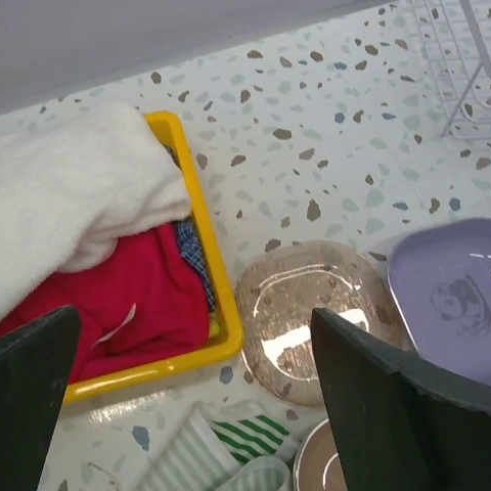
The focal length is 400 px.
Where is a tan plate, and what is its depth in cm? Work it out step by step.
Location: (293, 280)
Opposite edges: (247, 365), (372, 267)
Size in the image = sqrt((372 - 247)^2 + (365 - 267)^2) = 159 px
True size: about 15.4 cm
Depth = focal length * true size / size in the image = 400 * 15.4 / 159 = 38.7 cm
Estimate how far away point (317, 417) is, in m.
0.341
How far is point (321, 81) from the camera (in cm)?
48.5
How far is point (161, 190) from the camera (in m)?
0.342
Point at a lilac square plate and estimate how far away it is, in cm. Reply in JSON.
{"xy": [462, 276], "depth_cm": 38.2}
